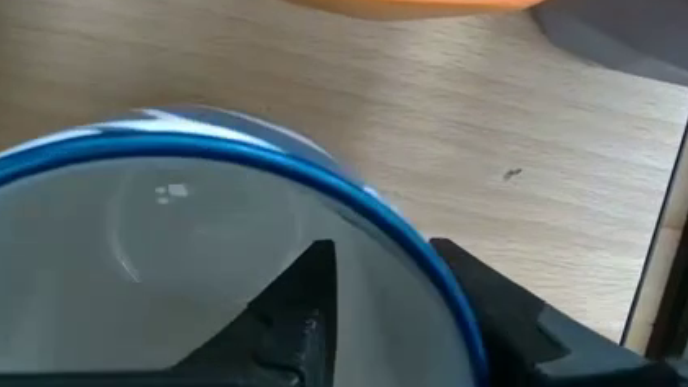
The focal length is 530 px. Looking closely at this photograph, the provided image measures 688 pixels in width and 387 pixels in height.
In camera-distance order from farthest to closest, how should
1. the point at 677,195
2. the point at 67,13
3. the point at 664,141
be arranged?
the point at 677,195 → the point at 664,141 → the point at 67,13

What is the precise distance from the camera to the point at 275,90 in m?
0.159

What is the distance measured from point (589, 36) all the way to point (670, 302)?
0.539 ft

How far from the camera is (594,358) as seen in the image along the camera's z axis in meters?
0.062

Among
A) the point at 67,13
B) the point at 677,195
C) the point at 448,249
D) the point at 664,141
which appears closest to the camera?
the point at 448,249

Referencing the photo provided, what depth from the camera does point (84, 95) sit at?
0.149m

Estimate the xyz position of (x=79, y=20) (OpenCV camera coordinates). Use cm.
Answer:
(-7.4, -4.8, 14.3)

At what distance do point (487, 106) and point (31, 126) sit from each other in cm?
13.9

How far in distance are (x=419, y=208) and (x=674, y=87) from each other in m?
0.101

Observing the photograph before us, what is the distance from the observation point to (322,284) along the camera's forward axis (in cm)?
8.3

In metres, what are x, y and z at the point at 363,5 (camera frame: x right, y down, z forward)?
(0.003, -0.025, 0.069)

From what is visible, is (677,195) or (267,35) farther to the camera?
(677,195)

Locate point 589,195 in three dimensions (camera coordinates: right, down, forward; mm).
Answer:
(87, 0, 189)

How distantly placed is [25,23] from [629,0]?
0.155 metres

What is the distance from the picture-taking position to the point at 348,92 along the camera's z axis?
163 millimetres

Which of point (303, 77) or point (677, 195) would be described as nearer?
point (303, 77)

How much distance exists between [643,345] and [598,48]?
0.171m

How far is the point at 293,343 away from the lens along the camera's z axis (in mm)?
64

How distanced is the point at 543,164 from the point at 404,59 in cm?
6.2

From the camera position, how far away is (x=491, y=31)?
16.7cm

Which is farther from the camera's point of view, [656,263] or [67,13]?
[656,263]

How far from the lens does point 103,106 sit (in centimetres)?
15.0

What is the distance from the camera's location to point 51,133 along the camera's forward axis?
0.150m
